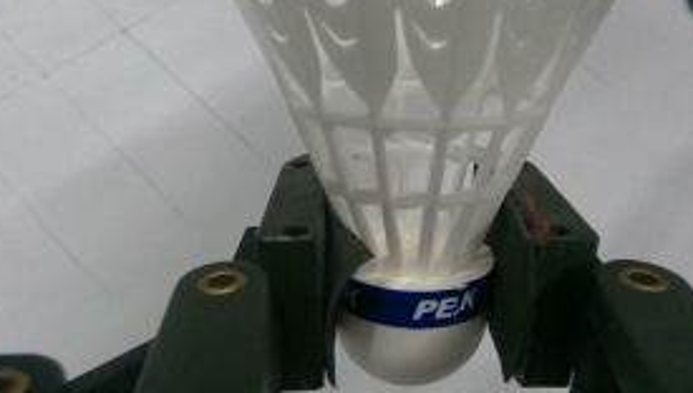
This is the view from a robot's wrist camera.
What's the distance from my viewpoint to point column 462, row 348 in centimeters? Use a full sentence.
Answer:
Seen from the camera, point column 462, row 348 lies at a depth of 9.6 centimeters.
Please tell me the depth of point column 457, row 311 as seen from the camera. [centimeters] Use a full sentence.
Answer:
Point column 457, row 311 appears at a camera distance of 9.0 centimeters.
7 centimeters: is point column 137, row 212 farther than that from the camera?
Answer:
Yes.
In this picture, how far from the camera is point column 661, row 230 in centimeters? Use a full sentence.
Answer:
The range from the camera to point column 661, row 230 is 18.2 centimeters.
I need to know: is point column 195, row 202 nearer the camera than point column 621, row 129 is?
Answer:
Yes.
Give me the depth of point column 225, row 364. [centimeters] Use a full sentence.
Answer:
The photo places point column 225, row 364 at a depth of 6.1 centimeters.
